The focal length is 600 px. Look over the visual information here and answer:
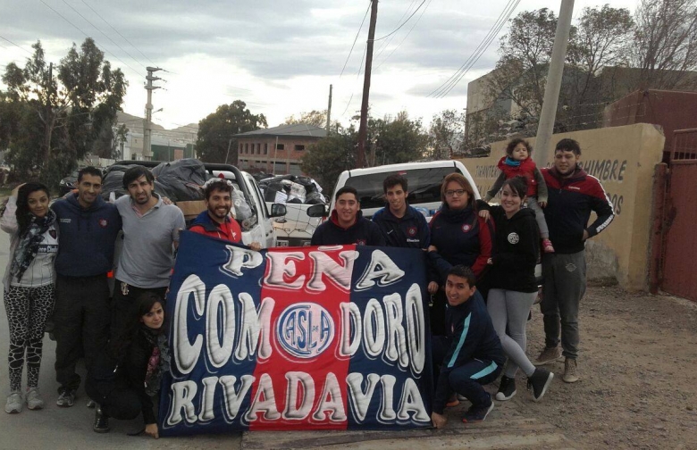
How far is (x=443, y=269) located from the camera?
4.89 m

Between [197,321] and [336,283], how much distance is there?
3.79 ft

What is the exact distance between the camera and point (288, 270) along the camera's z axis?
16.4ft

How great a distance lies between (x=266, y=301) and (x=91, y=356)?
1.56 meters

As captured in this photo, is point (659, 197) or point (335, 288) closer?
point (335, 288)

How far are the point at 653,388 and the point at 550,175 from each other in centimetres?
211

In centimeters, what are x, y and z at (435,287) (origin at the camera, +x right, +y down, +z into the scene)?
(72, 52, 496)

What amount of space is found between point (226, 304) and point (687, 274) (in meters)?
6.50

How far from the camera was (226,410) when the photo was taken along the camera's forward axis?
174 inches

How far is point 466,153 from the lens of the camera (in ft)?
80.4

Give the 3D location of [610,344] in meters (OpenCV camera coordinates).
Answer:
(2.95, 1.34, 6.71)

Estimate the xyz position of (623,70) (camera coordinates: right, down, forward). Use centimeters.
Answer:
(1050, -593, 2286)

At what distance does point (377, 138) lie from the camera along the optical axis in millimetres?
37656

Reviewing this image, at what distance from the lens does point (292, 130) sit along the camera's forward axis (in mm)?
79312

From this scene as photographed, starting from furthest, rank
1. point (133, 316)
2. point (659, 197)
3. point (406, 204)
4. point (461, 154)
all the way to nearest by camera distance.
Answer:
point (461, 154), point (659, 197), point (406, 204), point (133, 316)

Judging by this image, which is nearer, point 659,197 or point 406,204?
point 406,204

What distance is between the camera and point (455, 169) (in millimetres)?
7996

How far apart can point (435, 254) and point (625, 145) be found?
5856mm

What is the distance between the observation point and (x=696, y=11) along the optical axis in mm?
20766

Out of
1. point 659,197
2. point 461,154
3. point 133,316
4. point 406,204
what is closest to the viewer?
point 133,316

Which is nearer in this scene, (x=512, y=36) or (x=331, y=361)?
(x=331, y=361)

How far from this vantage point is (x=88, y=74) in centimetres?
4638

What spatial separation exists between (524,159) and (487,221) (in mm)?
1281
